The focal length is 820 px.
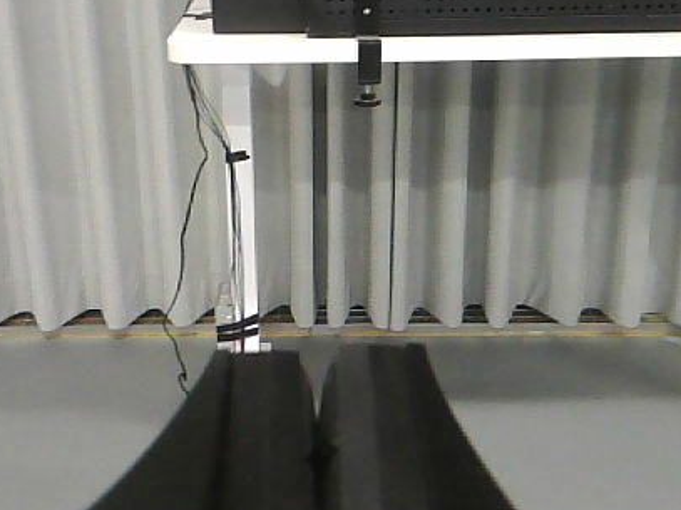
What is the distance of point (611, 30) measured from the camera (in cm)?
106.8

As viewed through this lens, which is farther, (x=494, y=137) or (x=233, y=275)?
(x=494, y=137)

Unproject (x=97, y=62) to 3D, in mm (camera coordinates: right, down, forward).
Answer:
(-524, -416, 1751)

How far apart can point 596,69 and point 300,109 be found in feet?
2.083

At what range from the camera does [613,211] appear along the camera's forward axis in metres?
1.954

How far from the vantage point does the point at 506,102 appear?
1.790m

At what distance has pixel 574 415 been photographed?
174.9cm

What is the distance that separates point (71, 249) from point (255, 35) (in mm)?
1085

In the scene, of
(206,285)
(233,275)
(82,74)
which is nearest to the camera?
(233,275)

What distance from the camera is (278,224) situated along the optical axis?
6.359 ft

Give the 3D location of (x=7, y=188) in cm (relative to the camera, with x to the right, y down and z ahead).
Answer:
(-76.8, -15.4, 188.6)

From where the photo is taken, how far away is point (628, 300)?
6.607ft

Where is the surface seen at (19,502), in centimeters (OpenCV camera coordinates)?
(-56.9, 43.7, 149.4)

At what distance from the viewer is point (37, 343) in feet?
6.514

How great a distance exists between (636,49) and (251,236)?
68.3cm

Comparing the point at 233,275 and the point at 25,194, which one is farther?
the point at 25,194

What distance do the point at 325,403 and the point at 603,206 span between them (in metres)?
1.955

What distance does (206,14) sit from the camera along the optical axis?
120.5cm

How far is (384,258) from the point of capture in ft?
6.358

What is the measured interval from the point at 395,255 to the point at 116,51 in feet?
2.557

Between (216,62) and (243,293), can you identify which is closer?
(216,62)

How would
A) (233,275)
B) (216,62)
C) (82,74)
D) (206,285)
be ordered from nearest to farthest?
(216,62) < (233,275) < (82,74) < (206,285)

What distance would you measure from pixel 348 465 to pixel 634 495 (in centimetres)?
158.8
